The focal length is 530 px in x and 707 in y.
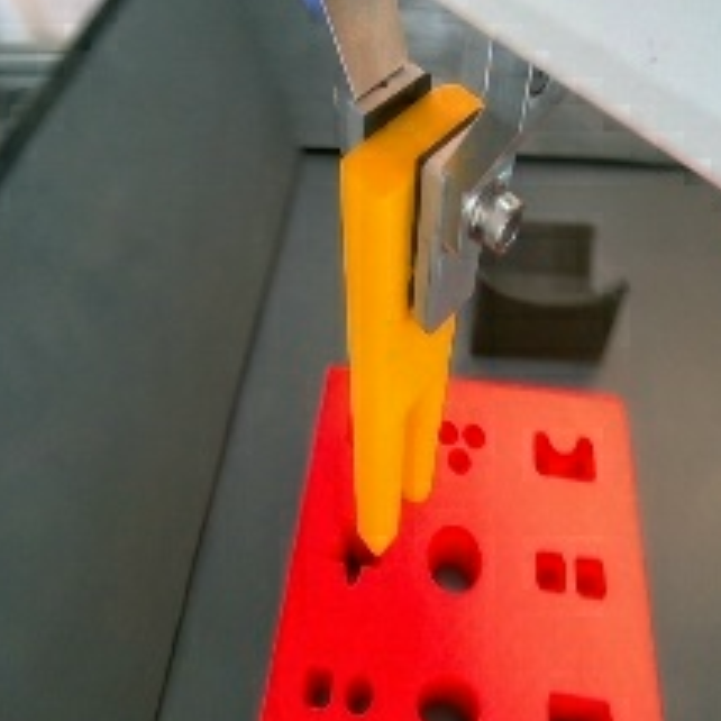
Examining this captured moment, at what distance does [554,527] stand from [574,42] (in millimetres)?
321

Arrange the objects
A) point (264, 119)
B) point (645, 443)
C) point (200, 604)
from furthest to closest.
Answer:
1. point (264, 119)
2. point (645, 443)
3. point (200, 604)

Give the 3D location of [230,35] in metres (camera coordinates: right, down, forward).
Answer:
(-0.145, -0.274, 0.601)

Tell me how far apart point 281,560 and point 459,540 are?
0.455 ft

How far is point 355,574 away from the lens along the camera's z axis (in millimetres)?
374

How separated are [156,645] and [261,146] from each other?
398 mm

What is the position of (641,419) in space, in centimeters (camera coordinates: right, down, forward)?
(24.1, 3.8, 44.2)

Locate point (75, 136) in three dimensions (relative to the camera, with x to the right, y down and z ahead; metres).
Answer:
(-0.228, -0.135, 0.431)

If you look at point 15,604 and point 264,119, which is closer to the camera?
point 15,604

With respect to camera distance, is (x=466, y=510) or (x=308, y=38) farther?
(x=308, y=38)

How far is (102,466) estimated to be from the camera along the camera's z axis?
14.71 inches

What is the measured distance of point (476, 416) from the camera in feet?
1.298

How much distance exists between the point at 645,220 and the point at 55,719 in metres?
0.612

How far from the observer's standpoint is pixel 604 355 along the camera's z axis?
476 millimetres

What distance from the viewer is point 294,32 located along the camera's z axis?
25.02 inches

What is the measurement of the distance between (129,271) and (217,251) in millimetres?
91

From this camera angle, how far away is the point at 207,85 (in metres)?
0.554

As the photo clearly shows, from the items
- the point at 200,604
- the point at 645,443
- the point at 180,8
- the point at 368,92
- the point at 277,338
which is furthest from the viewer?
the point at 180,8

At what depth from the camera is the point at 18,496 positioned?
0.331 m

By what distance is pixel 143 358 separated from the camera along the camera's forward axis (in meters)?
0.419

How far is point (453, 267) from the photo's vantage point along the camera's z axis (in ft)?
0.404

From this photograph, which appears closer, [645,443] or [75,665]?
[75,665]

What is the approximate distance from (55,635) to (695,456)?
478mm
